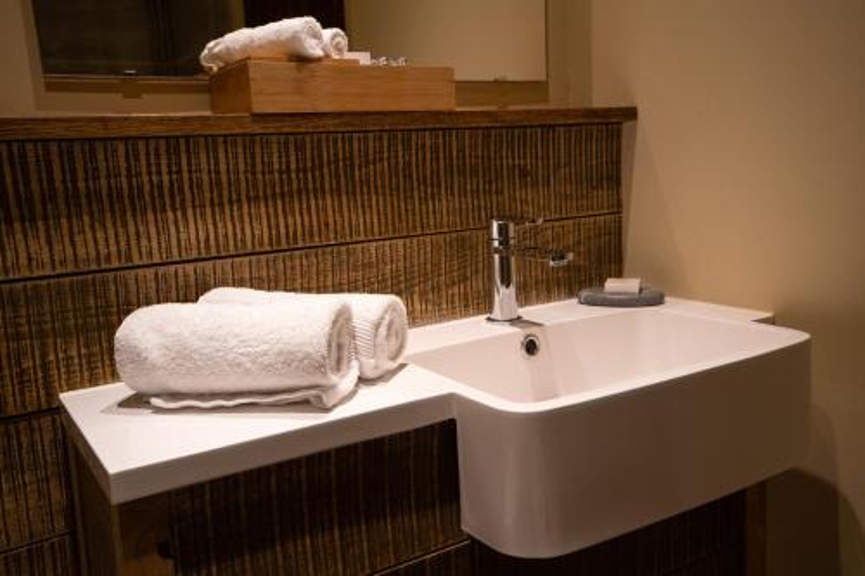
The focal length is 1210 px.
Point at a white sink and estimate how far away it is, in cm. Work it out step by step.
Position in the image: (518, 419)
Opposite edges: (82, 445), (808, 398)
Size in pixels = √((808 − 82)² + (445 − 398)²) = 728 px
Physical size ≈ 86.2 cm
Depth = focal length × physical size ÷ size in pixels = 1210 × 86.2 ÷ 728 = 143.3 cm
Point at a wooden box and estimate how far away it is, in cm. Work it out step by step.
Position in the image: (329, 87)
Opposite edges: (211, 87), (454, 87)
Size in pixels = 454 − 211 = 243 px
Physical size ≈ 32.7 cm
Depth = focal length × physical size ÷ size in pixels = 1210 × 32.7 ÷ 243 = 162.8 cm
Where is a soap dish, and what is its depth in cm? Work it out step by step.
Position in the image: (620, 298)
Opposite edges: (576, 298), (663, 298)
Size in pixels = 663 − 576 = 87 px
Physical size ≈ 13.7 cm
Depth = focal length × physical size ÷ size in pixels = 1210 × 13.7 ÷ 87 = 190.5 cm
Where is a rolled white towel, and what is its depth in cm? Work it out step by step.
Position in the image: (239, 352)
Opposite edges: (115, 352), (353, 355)
Size in pixels = √((353 − 115)² + (355 − 352)²) = 238 px
Physical size ≈ 27.3 cm
Depth = focal length × physical size ÷ size in pixels = 1210 × 27.3 ÷ 238 = 138.8 cm
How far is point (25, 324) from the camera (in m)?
1.470
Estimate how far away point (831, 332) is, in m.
1.703
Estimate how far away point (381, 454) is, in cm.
140.8
